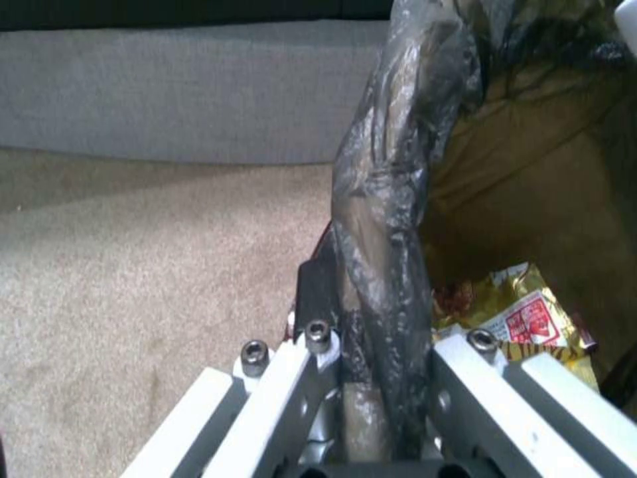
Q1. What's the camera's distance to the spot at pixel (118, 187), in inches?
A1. About 19.6 inches

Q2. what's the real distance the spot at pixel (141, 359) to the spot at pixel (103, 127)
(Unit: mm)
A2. About 267 millimeters

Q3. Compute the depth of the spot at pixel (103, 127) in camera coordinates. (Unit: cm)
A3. About 47.4 centimeters

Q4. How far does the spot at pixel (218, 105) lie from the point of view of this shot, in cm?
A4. About 46.5 centimeters

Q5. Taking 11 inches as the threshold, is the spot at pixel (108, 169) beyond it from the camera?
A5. Yep

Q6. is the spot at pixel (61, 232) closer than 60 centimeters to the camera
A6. Yep

